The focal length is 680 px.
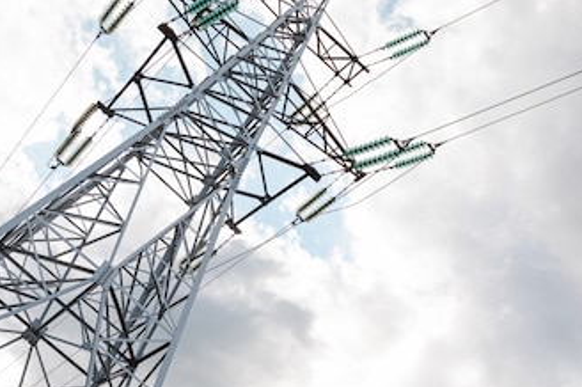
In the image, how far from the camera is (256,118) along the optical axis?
16.9 m

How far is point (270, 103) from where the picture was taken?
1692 cm

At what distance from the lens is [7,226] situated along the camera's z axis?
12650 mm

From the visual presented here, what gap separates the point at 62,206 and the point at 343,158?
7.67 m

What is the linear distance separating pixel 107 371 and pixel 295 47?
10240 mm

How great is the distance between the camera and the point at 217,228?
14.9m

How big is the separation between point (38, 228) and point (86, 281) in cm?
147

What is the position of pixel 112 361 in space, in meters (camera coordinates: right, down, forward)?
(-3.56, 3.34, 13.29)

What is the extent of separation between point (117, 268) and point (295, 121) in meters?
6.78

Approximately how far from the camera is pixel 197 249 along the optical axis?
51.4 ft

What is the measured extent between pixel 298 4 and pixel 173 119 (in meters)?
6.03

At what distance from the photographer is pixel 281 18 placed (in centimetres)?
1860

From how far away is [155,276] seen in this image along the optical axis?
14242 millimetres

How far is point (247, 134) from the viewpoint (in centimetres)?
1663

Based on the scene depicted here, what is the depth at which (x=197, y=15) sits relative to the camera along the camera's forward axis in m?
17.6

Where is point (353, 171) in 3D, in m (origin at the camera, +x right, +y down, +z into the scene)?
(1.67, -0.60, 18.51)

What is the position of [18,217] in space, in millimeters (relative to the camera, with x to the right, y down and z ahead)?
(-5235, 451, 12702)
